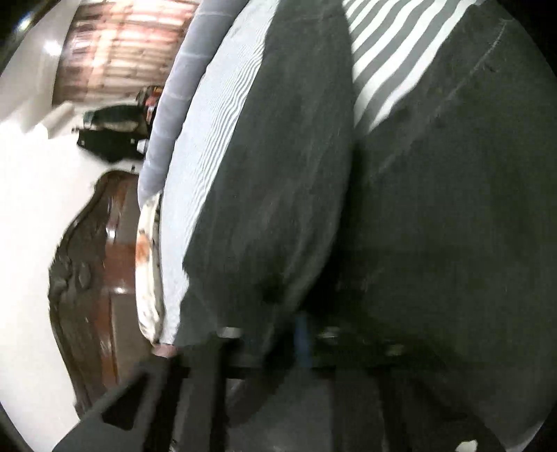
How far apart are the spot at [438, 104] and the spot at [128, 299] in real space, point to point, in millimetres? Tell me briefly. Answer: The spot at [438, 104] and the spot at [128, 299] sit about 1385 mm from each other.
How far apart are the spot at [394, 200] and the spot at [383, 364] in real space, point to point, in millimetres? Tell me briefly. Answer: The spot at [394, 200] and the spot at [383, 364] sit about 66 mm from each other.
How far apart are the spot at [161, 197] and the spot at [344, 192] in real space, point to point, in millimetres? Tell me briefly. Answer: The spot at [161, 197] and the spot at [344, 192] sit about 1082 mm from each other.
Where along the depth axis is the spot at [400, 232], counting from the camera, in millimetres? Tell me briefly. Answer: The estimated depth of the spot at [400, 232] from the camera is 78 mm.
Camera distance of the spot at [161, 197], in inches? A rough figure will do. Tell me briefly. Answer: In this image, the depth of the spot at [161, 197] is roughly 38 in.
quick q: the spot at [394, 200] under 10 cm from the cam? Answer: Yes.
